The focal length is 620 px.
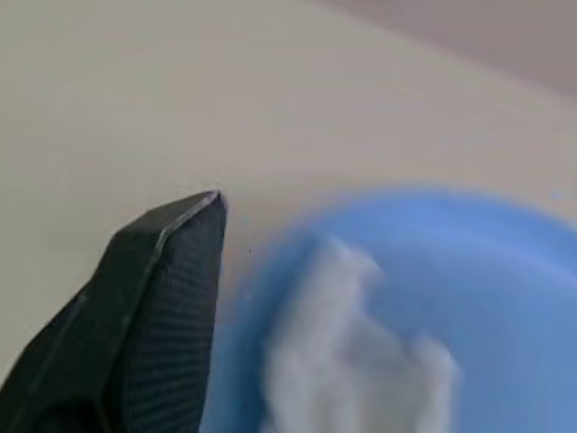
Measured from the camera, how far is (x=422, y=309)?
22.7 centimetres

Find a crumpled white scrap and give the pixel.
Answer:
(350,418)

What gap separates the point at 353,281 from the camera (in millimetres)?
216

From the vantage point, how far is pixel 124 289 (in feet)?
0.23

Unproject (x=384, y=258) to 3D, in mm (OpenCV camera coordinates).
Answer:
(36, 15, 230)

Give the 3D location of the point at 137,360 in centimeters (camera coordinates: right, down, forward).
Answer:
(-1.5, 1.5, 6.6)

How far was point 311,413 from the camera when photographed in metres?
0.18

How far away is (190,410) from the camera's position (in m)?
0.08

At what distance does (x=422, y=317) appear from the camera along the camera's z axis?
0.739 feet

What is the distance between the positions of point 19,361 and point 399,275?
179 mm

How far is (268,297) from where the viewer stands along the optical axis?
0.21 m

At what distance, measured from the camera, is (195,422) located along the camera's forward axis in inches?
3.30
